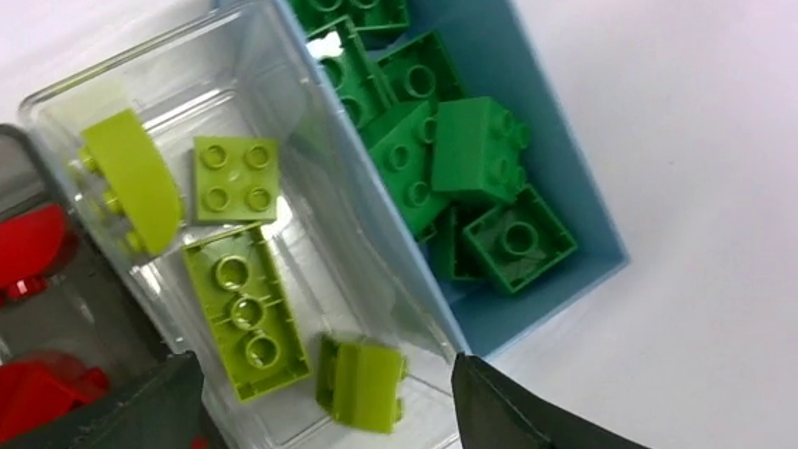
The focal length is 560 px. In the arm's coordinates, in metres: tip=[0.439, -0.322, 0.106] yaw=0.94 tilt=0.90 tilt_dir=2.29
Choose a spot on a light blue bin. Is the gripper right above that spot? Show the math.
Light blue bin: at (459, 0)
Where the gripper would land: (283, 344)
Offset right in the image ≈ 0.060 m
Offset up in the image ≈ 0.127 m
Image right, in the arm's axes = (cos(yaw), sin(yaw)) = (cos(0.94), sin(0.94)) = (0.590, 0.808)
Image up, in the arm's axes = (-sin(yaw), cos(yaw)) = (-0.808, 0.590)
Move = offset right × image right + offset up × image up = 0.060 × (0.590, 0.808) + 0.127 × (-0.808, 0.590) = (-0.067, 0.123) m
New position = tip + move = (0.439, -0.322) + (-0.067, 0.123) = (0.372, -0.199) m
Length of the move = √((-0.067)² + 0.123²) = 0.140 m
Lined up (within 0.02 m)? 0.140 ≥ 0.02, so no
